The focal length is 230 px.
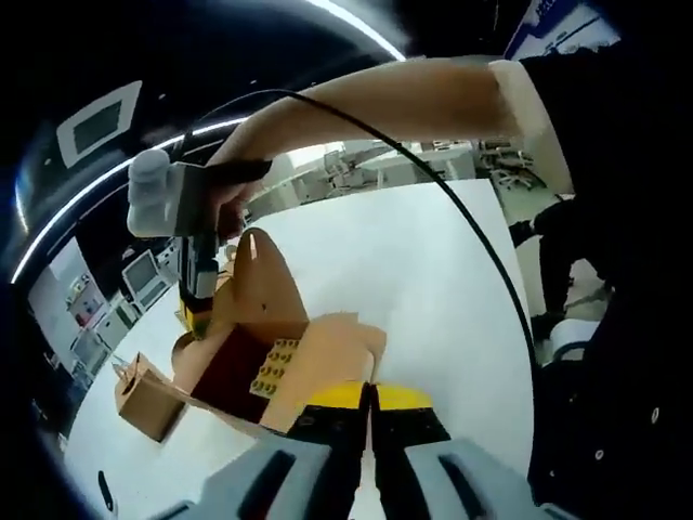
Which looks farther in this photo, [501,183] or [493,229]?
[501,183]

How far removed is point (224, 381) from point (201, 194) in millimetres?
170

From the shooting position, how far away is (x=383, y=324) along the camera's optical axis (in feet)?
0.900

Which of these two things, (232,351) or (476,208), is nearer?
(232,351)

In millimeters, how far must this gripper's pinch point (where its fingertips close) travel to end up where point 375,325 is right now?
154

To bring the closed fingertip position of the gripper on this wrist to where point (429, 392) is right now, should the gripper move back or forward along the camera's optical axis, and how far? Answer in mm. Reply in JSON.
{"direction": "forward", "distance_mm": 59}

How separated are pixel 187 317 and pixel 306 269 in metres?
0.282

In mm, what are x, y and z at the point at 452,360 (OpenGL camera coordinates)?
(88, -81, -203)

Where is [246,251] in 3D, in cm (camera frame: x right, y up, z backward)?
(-10.7, 2.4, -18.9)

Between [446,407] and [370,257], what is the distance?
301mm

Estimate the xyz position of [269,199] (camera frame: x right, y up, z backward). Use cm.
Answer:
(-178.4, 147.8, -391.5)

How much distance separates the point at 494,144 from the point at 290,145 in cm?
405.4

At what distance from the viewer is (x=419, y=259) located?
36.7 cm

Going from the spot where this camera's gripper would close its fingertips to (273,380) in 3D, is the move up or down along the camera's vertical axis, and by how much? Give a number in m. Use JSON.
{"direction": "down", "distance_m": 0.036}

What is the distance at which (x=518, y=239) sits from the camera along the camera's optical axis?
2.582 feet

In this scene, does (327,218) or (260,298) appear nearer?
(260,298)

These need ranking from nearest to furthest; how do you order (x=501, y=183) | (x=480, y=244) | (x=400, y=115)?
(x=400, y=115)
(x=480, y=244)
(x=501, y=183)

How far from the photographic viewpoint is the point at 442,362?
20.5 centimetres

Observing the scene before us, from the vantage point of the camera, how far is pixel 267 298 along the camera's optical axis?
19.5 centimetres

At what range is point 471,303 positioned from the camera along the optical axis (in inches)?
10.02

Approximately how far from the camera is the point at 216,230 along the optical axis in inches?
6.70

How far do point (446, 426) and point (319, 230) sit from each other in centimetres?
58.5

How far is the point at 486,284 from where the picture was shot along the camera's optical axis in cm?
27.2

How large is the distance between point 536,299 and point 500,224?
1.042 metres

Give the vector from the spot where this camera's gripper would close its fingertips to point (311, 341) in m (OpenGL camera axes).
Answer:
(-0.036, 0.002, -0.039)

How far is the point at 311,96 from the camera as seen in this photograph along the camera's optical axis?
0.476ft

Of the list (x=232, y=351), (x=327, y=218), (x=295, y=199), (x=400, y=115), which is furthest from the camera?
(x=295, y=199)
